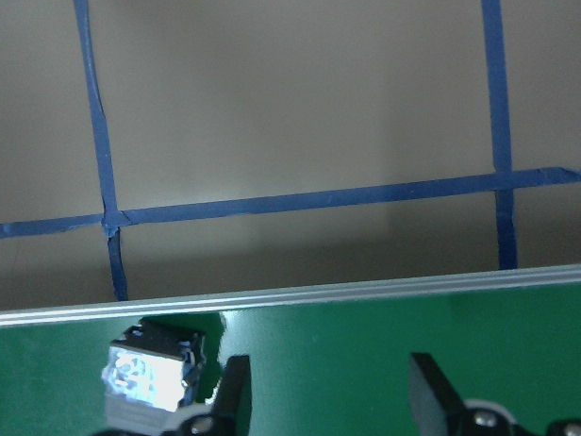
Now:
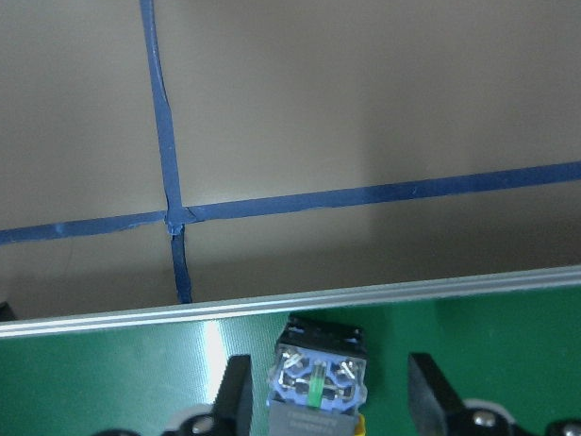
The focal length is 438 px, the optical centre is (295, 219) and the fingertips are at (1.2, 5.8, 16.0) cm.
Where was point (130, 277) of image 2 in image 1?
[71, 275]
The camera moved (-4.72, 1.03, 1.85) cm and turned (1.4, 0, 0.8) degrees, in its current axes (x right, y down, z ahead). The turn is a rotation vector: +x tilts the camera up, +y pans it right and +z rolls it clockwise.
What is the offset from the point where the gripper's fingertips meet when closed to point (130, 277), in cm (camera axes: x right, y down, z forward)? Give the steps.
In image 1: (71, 275)
Lens distortion: small
Without the rotation = (71, 275) rotated by (-1.4, 0, -0.8) degrees = (71, 289)
Disparity in x = 71 - 130 = -59 px
Pixels from centre = 71 - 295 = -224 px
Depth = (focal length × move right - pixels from centre × move ahead) / disparity = (438 × (-4.72) - (-224) × 1.85) / (-59) = (-2067.36 - (-414.4)) / (-59) = -1652.96 / (-59) = 28.0 cm
Right of the camera = (x - centre x) × depth / focal length = (130 - 295) × 28.0 / 438 = -10.5 cm
Down from the camera = (y - centre y) × depth / focal length = (277 - 219) × 28.0 / 438 = 3.7 cm
Offset = (right, down, depth) - fingertips = (-10.5, 3.7, 28.0) - (1.2, 5.8, 16.0) = (-11.7, -2.1, 12.0) cm
Between the fingers? no
